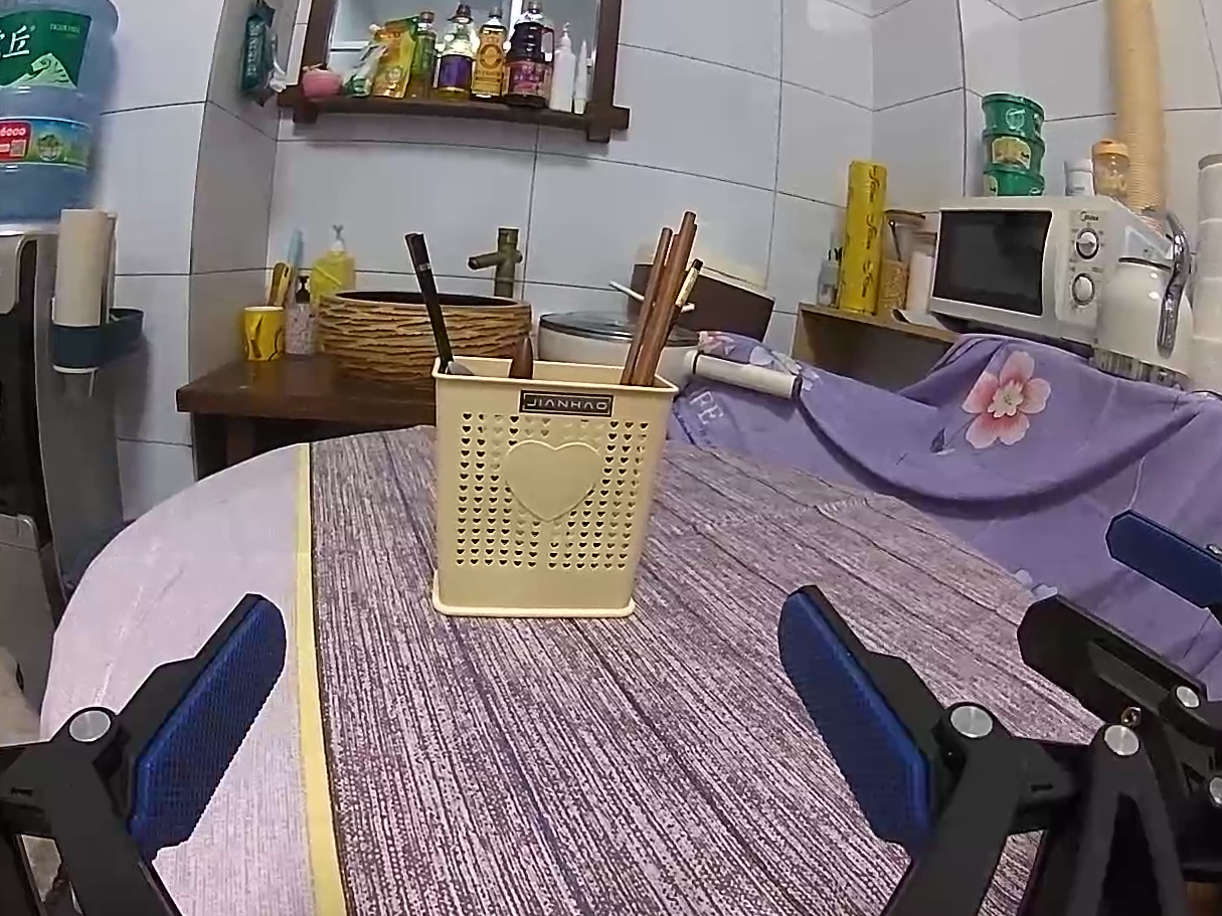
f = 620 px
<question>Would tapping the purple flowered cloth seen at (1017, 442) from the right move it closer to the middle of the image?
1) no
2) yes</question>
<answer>2)</answer>
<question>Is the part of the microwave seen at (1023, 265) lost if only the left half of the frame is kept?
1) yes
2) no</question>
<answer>1)</answer>
